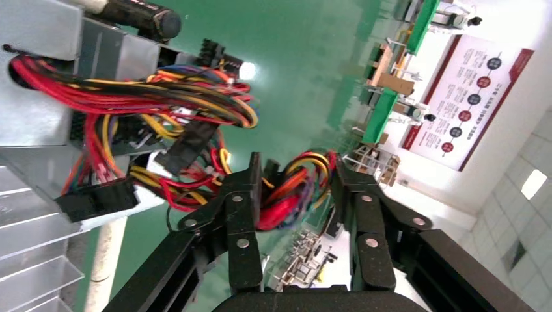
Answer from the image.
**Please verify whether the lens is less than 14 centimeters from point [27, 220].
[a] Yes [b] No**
b

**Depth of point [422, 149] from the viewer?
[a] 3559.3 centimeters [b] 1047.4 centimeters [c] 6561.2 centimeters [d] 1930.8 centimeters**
b

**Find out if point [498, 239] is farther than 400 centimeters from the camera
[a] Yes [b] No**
a

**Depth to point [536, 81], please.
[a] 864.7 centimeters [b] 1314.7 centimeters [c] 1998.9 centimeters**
a

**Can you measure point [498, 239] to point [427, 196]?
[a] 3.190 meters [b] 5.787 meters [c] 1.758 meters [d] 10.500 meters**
a

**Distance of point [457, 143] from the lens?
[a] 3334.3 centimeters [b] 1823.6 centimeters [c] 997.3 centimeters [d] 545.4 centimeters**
c

